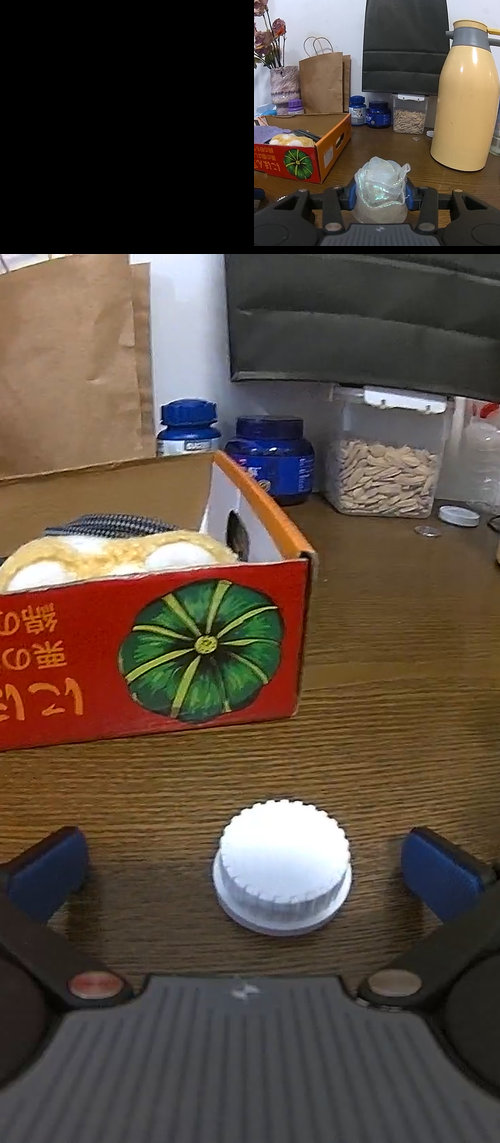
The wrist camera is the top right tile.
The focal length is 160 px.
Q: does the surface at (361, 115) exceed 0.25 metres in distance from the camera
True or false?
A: true
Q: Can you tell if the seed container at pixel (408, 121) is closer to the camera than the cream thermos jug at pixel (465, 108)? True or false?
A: false
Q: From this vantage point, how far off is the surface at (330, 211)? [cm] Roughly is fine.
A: approx. 6 centimetres
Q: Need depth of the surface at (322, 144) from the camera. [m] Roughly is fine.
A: approx. 0.24 metres
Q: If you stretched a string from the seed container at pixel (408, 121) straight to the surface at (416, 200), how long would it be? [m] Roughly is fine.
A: approx. 0.39 metres
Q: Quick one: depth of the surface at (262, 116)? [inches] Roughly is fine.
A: approx. 17 inches
